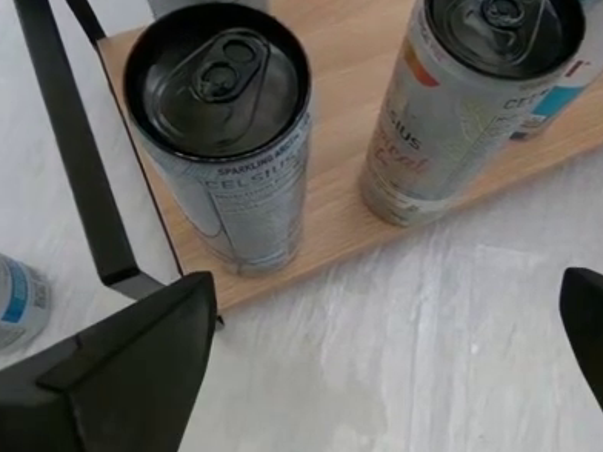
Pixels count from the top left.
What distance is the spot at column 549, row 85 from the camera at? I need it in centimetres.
15.9 cm from the camera.
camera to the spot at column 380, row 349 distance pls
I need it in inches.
12.6 in.
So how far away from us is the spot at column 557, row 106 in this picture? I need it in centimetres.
Close to 27.1 cm.
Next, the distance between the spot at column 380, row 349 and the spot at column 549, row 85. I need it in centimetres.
Looks like 20.6 cm.
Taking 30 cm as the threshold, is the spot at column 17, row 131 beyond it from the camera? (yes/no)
yes
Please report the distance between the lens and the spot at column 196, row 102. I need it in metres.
Around 0.149 m.
